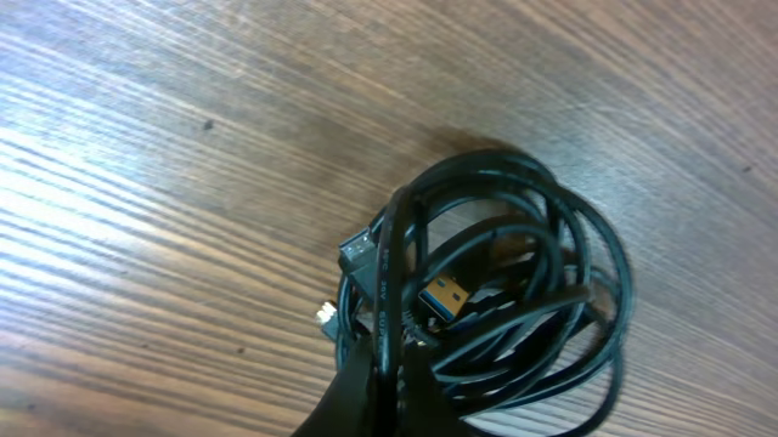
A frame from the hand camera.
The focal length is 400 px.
Operator: How much jaw opening does the blue-tongued plug require?
Robot: 17mm
Operator: How far is the blue-tongued plug from where the picture was taken?
1. 161mm
2. 299mm
3. 1033mm
4. 556mm
Robot: 1
